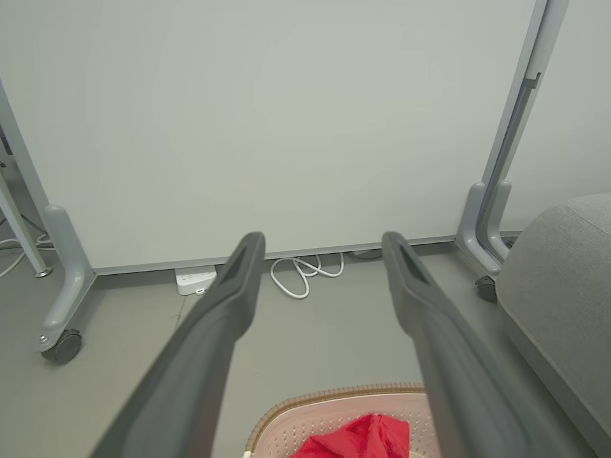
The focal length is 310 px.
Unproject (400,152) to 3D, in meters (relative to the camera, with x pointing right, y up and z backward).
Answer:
(0.215, 0.172, -0.684)

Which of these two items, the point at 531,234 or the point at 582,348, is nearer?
the point at 582,348

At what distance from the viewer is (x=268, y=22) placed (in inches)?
20.46

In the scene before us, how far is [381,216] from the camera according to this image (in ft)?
2.539

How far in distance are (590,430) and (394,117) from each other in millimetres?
623

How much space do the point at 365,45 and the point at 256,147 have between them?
0.934ft

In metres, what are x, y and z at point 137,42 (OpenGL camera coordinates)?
(-0.275, 0.305, -0.514)

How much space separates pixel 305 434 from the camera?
0.426 m

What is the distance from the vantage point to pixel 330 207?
2.421 ft

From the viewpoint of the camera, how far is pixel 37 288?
0.801 m

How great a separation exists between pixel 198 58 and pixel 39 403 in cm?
65.7

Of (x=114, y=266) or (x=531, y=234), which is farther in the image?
(x=114, y=266)

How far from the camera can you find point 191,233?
726 mm

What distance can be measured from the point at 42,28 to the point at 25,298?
2.006 ft

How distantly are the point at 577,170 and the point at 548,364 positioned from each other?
0.607 metres

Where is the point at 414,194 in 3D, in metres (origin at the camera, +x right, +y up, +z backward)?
(0.273, 0.085, -0.750)

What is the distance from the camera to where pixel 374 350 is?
2.088 ft

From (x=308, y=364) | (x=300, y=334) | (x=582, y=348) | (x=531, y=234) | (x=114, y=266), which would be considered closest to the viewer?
(x=582, y=348)

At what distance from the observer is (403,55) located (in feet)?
1.876

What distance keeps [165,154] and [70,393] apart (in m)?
0.463

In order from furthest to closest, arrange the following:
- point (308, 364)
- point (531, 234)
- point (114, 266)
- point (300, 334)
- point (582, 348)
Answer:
point (114, 266) → point (300, 334) → point (308, 364) → point (531, 234) → point (582, 348)

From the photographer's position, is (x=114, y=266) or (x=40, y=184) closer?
(x=40, y=184)

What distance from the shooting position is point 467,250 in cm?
81.1
